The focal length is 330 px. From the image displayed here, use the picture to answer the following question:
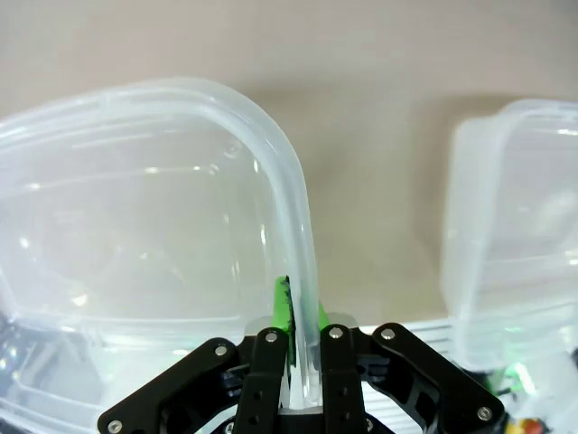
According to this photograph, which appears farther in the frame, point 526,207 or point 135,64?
point 526,207

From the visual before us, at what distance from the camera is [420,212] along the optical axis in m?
0.269

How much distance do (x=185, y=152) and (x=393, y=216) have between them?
0.584 feet

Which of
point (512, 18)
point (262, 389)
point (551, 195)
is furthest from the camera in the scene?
point (551, 195)

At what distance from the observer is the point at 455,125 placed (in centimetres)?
23.9

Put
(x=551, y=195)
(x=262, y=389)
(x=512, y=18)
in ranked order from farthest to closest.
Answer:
1. (x=551, y=195)
2. (x=512, y=18)
3. (x=262, y=389)

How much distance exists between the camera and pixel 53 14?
20.8cm

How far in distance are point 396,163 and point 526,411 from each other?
59.1cm

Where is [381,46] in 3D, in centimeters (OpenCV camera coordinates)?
(7.0, -13.6, 21.9)

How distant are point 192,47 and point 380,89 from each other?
0.496 feet

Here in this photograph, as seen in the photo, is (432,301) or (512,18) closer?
(512,18)

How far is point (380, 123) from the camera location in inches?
9.55

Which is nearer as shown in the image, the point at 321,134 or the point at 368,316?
the point at 321,134

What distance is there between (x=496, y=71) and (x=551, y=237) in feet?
0.608

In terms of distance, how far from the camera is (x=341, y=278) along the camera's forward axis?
0.297 meters

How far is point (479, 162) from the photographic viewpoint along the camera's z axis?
0.817ft

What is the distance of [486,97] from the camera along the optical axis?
0.227 metres

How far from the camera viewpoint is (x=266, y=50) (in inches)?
8.86

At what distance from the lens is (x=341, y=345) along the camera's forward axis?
4.01 inches

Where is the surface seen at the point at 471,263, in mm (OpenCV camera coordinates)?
(179, 39, 286)

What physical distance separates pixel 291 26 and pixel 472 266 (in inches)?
10.68

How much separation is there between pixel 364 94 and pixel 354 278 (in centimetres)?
16.3

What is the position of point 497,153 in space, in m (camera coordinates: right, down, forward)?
(0.183, -0.062, 0.245)
